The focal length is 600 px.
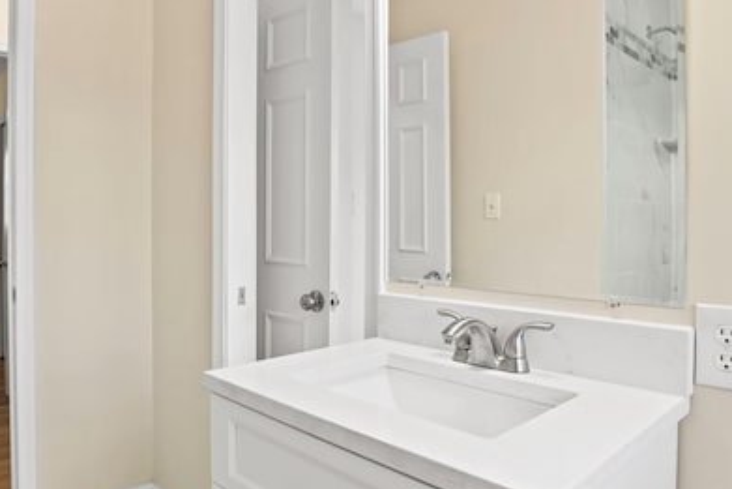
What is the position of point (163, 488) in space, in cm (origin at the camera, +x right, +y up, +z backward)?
(-81, -97, -235)

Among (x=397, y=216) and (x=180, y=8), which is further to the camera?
(x=180, y=8)

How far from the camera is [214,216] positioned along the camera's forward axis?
2.03 m

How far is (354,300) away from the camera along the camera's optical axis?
1.95 meters

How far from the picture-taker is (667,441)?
40.4 inches

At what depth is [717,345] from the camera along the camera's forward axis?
3.36ft

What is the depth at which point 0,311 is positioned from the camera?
466 centimetres

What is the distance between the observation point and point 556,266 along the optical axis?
1.20 m

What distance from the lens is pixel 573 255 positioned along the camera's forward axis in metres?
1.18

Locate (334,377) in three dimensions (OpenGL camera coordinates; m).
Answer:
(-0.07, -0.26, -1.21)

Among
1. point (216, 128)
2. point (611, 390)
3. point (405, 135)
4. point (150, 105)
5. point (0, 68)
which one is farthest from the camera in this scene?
point (0, 68)

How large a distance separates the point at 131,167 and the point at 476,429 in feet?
5.81

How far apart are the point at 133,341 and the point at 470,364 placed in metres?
1.64

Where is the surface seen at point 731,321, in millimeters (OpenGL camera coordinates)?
(553, -115, -1010)

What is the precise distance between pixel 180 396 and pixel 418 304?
1283mm

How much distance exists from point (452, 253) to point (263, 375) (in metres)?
0.51

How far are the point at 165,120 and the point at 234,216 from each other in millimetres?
606

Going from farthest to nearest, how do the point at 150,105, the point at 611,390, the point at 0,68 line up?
the point at 0,68 → the point at 150,105 → the point at 611,390

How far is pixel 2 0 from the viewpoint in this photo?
2869 mm

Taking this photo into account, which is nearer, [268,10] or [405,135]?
[405,135]

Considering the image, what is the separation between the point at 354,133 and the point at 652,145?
1142 mm

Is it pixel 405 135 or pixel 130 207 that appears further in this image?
pixel 130 207

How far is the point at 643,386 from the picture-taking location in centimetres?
107
